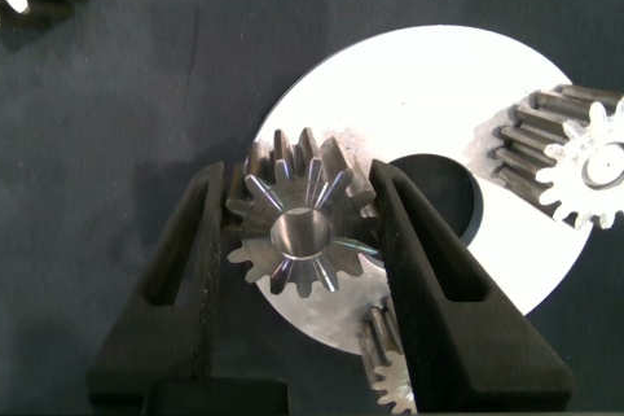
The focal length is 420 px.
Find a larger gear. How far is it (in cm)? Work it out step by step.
Position in the image: (583, 154)
Endpoints: (572, 213), (593, 89)
Apparent size = sqrt((593 - 572)^2 + (213 - 89)^2) = 126 px
Actual size: about 3.8 cm
Depth = focal length * actual size / apparent size = 420 * 3.8 / 126 = 12.7 cm
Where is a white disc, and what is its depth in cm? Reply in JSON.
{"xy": [411, 95], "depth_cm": 13.9}
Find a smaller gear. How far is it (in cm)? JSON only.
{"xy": [378, 338], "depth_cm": 16.0}
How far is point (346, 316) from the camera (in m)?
0.17
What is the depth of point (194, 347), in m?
0.07
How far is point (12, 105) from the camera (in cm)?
15.5
